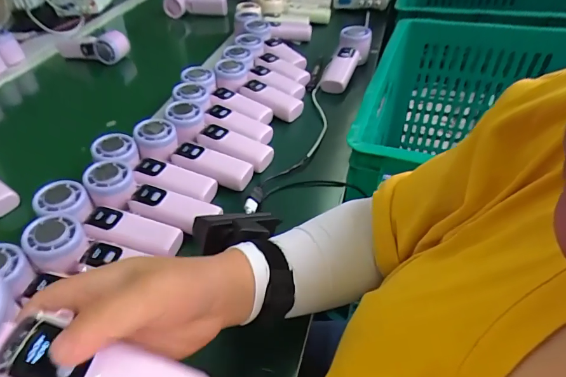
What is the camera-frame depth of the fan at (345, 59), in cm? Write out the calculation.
Opposite edges: (362, 25), (332, 94)
True span across the line of sight ≈ 13.7 cm
Span in the image = √((362 − 332)² + (94 − 25)²) = 75 px
Focal length ≈ 370 px
Distance = focal length × true span / span in the image = 370 × 13.7 / 75 = 67.6 cm
